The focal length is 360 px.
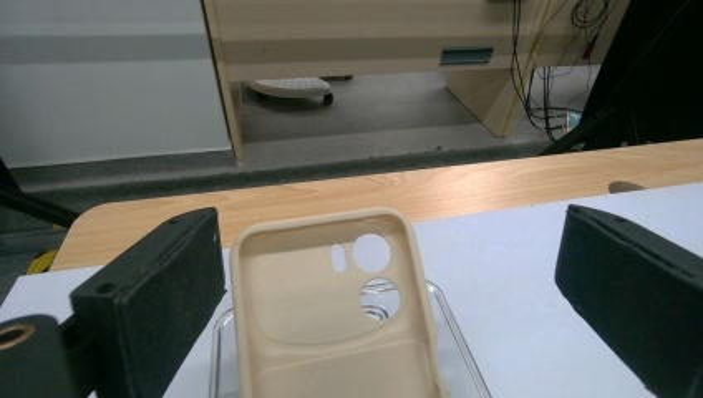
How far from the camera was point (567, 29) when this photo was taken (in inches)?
55.05

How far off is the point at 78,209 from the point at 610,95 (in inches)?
73.77

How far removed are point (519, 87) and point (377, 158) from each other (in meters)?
0.682

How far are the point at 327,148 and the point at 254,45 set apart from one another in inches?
19.99

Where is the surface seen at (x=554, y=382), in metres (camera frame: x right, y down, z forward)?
(0.119, 0.108, 0.210)

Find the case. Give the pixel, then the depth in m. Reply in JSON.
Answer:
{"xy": [327, 319], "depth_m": 0.158}

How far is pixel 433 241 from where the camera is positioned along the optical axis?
29.1 centimetres

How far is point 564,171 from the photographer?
1.354ft

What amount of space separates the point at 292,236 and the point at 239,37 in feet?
3.881

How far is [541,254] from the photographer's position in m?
0.286

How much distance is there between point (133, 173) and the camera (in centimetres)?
133.4

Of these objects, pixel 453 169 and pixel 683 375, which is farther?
pixel 453 169

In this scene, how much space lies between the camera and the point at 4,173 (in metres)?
1.003

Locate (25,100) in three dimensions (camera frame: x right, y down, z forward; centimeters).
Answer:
(-99.3, -30.0, 108.5)

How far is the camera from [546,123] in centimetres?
170.0

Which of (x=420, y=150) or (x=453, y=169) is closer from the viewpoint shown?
(x=453, y=169)

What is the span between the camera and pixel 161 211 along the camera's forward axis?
329 mm
